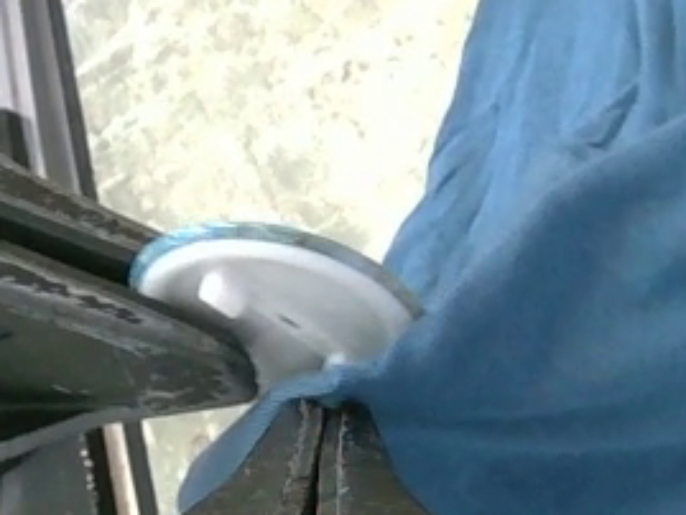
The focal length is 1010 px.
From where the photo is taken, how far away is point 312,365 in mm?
146

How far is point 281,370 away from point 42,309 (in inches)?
1.38

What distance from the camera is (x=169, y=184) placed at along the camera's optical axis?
423 mm

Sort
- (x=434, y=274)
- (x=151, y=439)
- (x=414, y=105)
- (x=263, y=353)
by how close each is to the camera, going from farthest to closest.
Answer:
(x=151, y=439), (x=414, y=105), (x=434, y=274), (x=263, y=353)

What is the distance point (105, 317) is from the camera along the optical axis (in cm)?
14.0

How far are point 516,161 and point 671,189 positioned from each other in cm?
10.3

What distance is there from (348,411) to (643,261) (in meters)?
0.070

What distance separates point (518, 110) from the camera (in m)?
0.283

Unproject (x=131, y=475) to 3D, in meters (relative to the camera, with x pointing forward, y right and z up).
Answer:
(0.386, -0.082, -0.084)

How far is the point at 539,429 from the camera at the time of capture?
0.597 feet

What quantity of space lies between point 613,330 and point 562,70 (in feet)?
0.398

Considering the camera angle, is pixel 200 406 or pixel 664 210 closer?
pixel 200 406

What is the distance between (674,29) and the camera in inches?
9.55

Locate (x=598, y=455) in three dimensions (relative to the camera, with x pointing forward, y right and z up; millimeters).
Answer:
(192, 49, -38)

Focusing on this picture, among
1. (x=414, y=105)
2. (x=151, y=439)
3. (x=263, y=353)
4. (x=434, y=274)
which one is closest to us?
(x=263, y=353)

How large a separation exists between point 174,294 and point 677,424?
0.329 ft

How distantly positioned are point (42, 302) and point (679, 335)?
0.109 m

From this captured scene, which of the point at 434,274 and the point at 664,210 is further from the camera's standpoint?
the point at 434,274

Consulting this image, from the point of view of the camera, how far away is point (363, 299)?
0.135 metres

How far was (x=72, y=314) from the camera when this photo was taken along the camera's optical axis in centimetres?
13.9

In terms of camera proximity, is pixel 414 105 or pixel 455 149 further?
pixel 414 105

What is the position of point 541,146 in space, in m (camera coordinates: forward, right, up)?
(0.272, 0.054, 0.030)

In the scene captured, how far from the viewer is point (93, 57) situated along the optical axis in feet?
1.668
